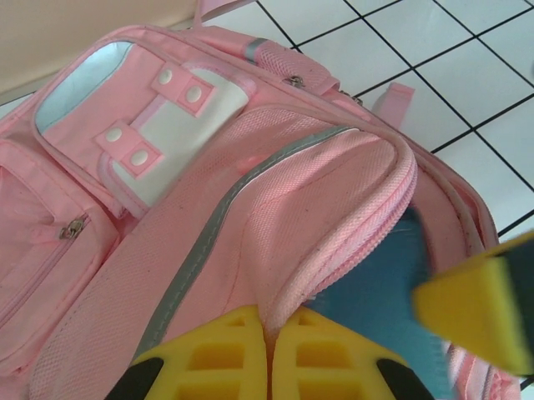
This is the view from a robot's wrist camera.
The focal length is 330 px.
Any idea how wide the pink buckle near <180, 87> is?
Best guess: 2.6 centimeters.

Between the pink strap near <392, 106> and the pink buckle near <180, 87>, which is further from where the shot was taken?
The pink strap.

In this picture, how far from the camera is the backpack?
22.6 centimeters.

